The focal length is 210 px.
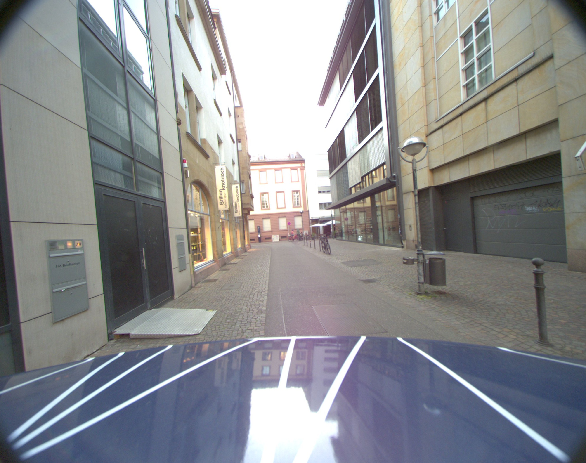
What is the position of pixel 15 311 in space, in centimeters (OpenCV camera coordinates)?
(-278, 77, 205)

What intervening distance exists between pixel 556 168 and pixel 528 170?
642mm

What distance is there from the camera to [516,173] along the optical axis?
21.7 feet

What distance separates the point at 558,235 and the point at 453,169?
384cm

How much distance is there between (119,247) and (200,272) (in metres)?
4.41

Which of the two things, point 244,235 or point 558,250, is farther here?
point 244,235

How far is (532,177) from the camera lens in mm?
6233

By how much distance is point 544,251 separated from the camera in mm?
6211

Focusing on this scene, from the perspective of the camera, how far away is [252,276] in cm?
809

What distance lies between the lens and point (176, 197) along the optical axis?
5.65m

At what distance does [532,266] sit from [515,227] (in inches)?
54.1

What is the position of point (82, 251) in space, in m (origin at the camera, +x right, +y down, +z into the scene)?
(-2.88, 0.24, 2.81)

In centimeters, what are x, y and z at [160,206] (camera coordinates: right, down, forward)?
(-314, -65, 484)

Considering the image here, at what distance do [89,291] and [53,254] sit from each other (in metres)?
0.69

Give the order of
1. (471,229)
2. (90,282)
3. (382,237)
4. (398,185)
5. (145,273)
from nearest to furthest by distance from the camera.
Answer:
(90,282) → (145,273) → (471,229) → (398,185) → (382,237)

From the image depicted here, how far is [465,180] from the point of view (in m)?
7.95

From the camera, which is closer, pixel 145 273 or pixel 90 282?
pixel 90 282

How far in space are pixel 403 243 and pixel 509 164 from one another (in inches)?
234

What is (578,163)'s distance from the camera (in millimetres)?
4814

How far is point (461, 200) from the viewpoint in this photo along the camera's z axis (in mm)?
8656

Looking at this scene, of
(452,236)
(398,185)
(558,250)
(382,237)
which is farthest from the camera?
(382,237)

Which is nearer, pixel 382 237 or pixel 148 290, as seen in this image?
pixel 148 290

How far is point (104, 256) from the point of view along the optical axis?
314 cm
